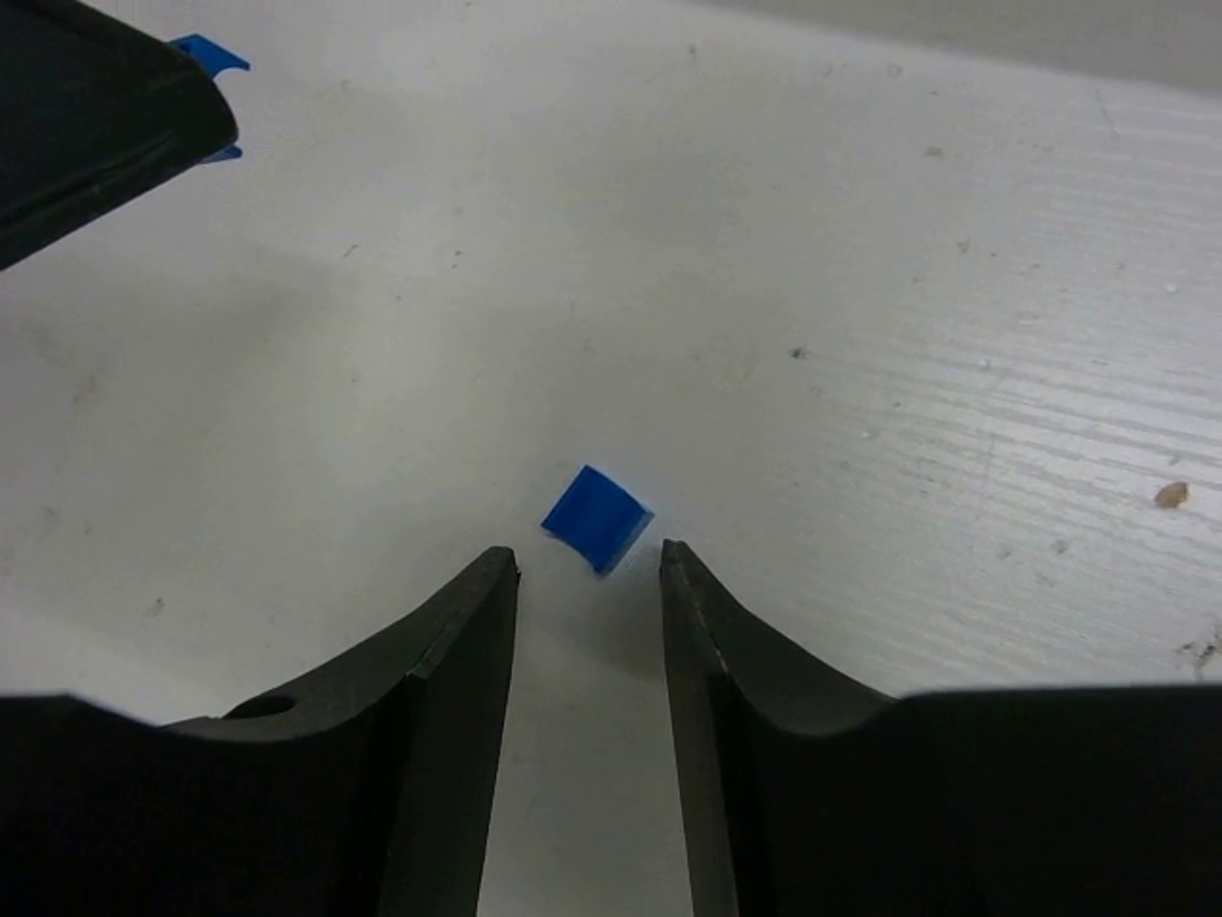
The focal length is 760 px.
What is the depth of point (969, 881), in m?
0.029
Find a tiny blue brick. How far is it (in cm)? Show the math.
Position in the image: (596, 516)
Endpoints: (564, 494), (628, 545)
Span in pixels = sqrt((628 - 564)^2 + (545 - 494)^2) = 82 px
True span: about 1.8 cm
Depth = focal length * true span / span in pixels = 760 * 1.8 / 82 = 16.7 cm
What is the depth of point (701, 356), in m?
0.157
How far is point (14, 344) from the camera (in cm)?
20.9
